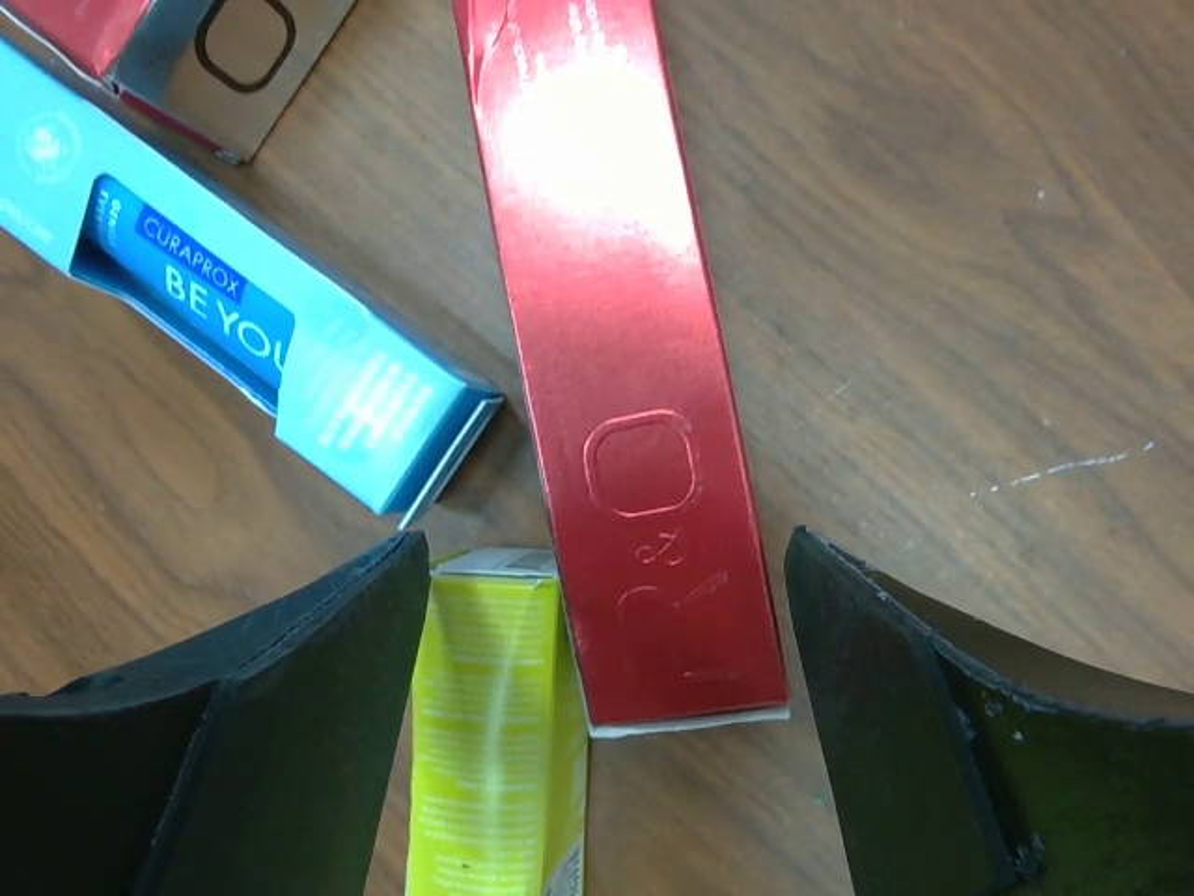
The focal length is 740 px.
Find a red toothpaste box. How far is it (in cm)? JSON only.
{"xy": [579, 131], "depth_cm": 13.6}
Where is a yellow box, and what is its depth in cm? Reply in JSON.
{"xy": [499, 779], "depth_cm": 14.9}
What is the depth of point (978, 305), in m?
0.181
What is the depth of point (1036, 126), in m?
0.178
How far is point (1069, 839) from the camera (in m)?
0.060
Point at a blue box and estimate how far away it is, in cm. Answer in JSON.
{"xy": [370, 402], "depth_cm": 16.5}
